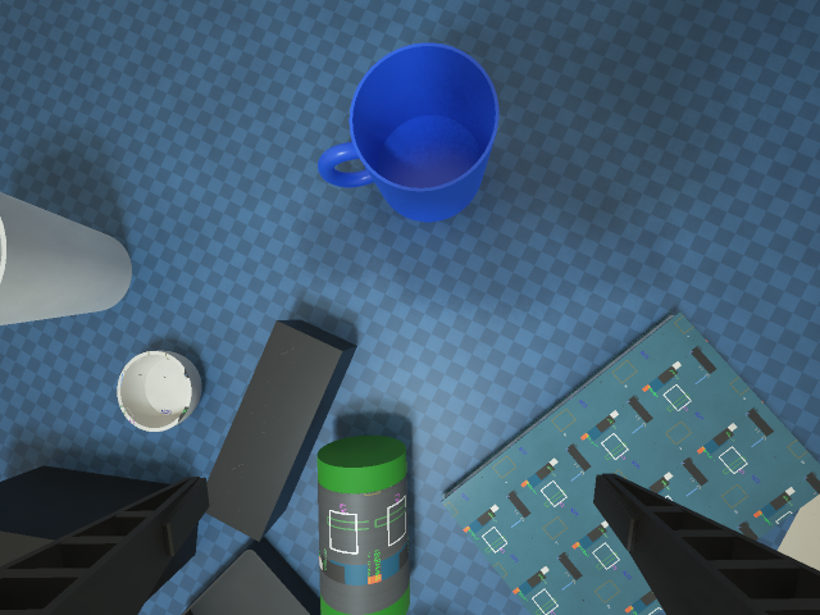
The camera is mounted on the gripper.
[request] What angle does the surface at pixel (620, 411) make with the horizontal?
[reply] approx. 0°
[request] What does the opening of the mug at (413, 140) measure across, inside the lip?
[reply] approx. 0.08 meters
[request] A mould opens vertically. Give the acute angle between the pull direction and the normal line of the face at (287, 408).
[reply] approx. 0°
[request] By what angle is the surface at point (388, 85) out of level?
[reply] approx. 89°
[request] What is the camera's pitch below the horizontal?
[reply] approx. 84°
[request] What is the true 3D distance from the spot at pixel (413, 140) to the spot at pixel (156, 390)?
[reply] approx. 0.28 meters
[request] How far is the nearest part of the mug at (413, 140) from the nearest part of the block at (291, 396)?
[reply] approx. 0.10 meters
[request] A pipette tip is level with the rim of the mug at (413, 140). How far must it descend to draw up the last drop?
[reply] approx. 0.07 meters
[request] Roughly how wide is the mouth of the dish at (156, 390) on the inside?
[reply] approx. 0.05 meters
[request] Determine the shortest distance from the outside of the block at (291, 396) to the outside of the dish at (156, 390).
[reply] approx. 0.04 meters
